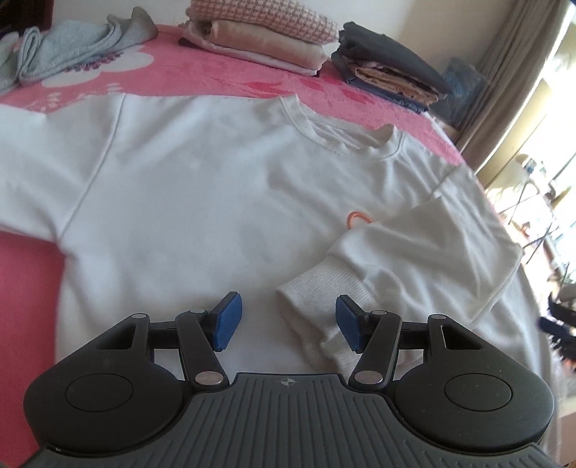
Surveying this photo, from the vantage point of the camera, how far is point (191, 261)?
6.52 inches

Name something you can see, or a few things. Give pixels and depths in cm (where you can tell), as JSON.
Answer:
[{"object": "loose grey garment", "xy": [72, 47]}, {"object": "ribbed cuff", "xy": [317, 306], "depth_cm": 16.7}, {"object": "curtain", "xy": [511, 79]}, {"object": "white sweatshirt", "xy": [202, 187], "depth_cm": 20.1}, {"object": "pink flowered blanket", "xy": [202, 76], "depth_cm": 32.2}]

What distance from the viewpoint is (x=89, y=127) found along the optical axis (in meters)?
0.19

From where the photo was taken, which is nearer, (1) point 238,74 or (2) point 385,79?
(1) point 238,74

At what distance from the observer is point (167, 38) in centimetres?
39.8

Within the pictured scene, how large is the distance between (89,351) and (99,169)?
159 mm

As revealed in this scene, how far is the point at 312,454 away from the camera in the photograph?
3.9 centimetres

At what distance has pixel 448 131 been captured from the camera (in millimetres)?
1325

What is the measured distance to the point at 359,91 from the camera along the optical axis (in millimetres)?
500

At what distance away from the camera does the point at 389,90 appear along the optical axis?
52.0cm

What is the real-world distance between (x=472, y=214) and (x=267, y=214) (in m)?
0.32

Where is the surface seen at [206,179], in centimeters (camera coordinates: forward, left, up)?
(20.8, 6.7, 4.6)

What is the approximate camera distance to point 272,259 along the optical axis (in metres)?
0.19

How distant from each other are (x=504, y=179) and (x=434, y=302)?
188.0cm

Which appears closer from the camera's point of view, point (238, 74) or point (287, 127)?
point (287, 127)

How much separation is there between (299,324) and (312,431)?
0.12 metres

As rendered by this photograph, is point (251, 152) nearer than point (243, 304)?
No

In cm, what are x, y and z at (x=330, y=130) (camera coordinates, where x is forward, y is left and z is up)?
(32.6, -5.2, 13.7)
